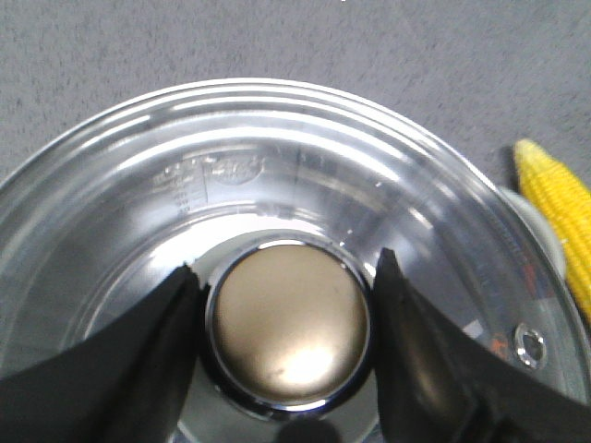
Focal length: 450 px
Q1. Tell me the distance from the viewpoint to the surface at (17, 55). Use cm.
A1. 38.4 cm

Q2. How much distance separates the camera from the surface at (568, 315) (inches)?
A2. 7.2 in

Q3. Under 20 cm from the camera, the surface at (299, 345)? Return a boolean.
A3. true

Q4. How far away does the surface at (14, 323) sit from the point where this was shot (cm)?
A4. 18.3 cm

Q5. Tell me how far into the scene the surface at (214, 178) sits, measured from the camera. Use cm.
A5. 23.7 cm

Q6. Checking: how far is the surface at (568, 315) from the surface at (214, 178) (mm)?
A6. 171 mm

